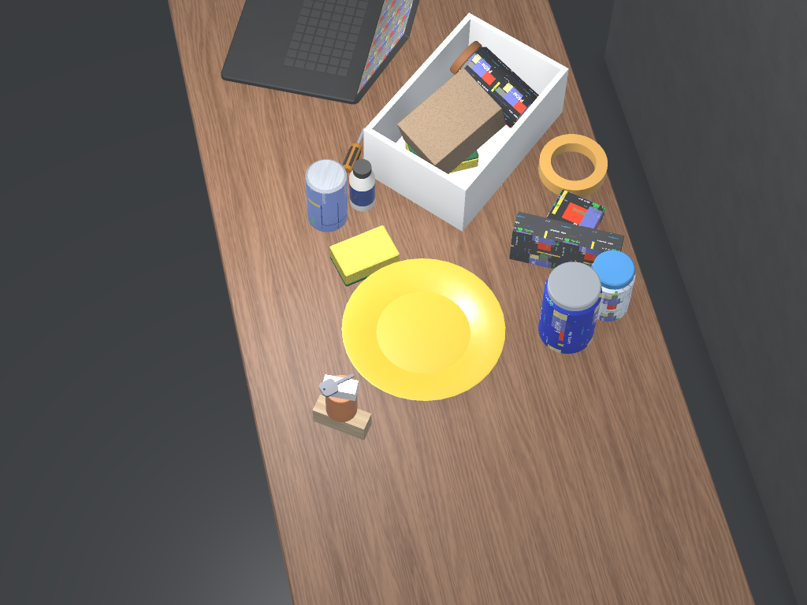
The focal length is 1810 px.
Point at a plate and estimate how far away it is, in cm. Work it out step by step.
Location: (423, 329)
Edges: (342, 329), (504, 329)
Apparent size = 504 - 342 = 162 px
Actual size ≈ 25.6 cm
Depth = focal length * actual size / apparent size = 1810 * 25.6 / 162 = 286.0 cm
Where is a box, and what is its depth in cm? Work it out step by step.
Location: (452, 122)
Edges: (417, 154), (487, 93)
Apparent size = sqrt((487 - 417)^2 + (154 - 93)^2) = 93 px
Actual size ≈ 15.1 cm
Depth = focal length * actual size / apparent size = 1810 * 15.1 / 93 = 293.9 cm
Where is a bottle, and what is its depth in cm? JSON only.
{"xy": [362, 186], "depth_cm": 292.3}
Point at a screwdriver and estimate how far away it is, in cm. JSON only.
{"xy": [353, 154], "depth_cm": 301.6}
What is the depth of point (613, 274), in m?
2.80
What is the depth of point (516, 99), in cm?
296.1
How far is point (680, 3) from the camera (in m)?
3.44
